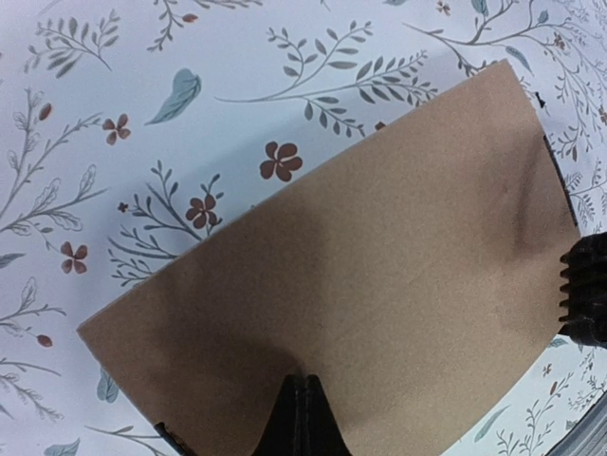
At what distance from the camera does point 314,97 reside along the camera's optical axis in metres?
0.128

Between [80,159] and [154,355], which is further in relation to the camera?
[80,159]

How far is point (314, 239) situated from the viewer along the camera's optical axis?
0.098 meters

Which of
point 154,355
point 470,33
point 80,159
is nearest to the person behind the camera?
point 154,355

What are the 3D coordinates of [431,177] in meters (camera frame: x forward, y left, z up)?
(0.105, -0.045, 0.016)

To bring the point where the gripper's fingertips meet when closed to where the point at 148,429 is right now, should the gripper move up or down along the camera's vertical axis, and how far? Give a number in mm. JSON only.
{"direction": "down", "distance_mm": 39}

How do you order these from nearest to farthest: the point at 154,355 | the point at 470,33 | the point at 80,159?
the point at 154,355
the point at 80,159
the point at 470,33

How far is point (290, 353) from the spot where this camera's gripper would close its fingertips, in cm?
1.3

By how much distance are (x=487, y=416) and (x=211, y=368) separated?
169mm

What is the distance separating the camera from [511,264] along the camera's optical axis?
0.110 meters

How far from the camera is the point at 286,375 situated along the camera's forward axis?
9.0 cm

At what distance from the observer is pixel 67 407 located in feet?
0.343

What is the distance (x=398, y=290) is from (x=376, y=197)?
31 millimetres

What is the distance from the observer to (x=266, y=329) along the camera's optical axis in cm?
9.4

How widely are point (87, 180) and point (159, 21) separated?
75 millimetres

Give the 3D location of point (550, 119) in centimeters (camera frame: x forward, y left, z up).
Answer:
(16.0, -16.3, 6.8)

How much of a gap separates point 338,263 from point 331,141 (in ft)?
0.181

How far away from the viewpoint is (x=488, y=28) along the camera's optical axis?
150 mm

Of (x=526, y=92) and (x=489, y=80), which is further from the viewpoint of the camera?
(x=526, y=92)

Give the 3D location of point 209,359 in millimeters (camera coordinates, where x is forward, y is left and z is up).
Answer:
(91, 28, -42)

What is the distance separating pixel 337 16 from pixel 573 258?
0.138 metres

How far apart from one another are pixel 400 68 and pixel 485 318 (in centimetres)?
11.6

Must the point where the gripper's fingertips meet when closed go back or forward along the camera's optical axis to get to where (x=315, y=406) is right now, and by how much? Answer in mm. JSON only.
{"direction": "back", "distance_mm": 19}

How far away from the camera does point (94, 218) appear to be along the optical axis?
11.0 centimetres

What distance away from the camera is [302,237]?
9.8 cm

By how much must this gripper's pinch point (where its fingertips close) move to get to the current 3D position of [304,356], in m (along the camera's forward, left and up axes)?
(0.003, -0.001, 0.011)

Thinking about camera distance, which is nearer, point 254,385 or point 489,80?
point 254,385
